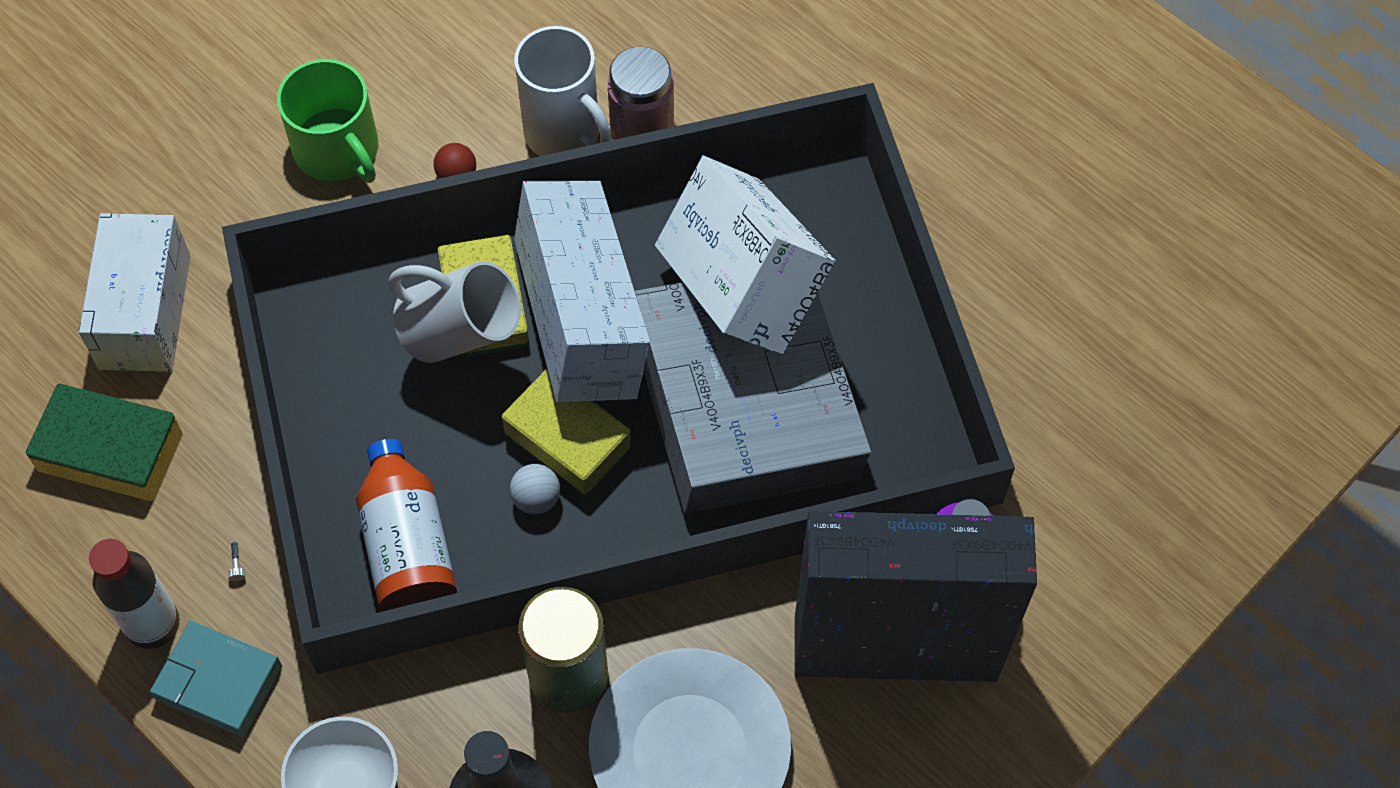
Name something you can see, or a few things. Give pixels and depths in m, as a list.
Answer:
- sponge (567,435): 1.788 m
- bolt (236,569): 1.763 m

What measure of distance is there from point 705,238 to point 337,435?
365mm

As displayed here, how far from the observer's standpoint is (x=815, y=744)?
1713mm

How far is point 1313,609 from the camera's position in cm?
267.6

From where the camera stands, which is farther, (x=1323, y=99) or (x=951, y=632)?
(x=1323, y=99)

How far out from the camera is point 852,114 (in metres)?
1.933

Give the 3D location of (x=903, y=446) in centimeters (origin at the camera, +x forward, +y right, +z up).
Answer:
(183.0, 17.8, -4.6)

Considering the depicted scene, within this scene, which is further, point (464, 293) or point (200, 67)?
point (200, 67)

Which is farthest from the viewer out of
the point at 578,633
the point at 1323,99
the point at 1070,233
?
the point at 1323,99

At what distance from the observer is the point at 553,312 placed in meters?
1.759

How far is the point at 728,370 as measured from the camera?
179.0 centimetres

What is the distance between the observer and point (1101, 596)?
1772 mm

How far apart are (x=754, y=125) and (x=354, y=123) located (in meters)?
0.362

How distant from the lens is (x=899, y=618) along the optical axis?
5.278 ft

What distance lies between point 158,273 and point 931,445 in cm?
69.1

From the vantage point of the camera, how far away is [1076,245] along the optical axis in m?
1.925

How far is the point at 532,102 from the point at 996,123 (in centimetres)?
44.3

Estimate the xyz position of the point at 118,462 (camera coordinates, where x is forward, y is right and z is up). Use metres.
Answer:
(1.781, -0.495, -0.058)
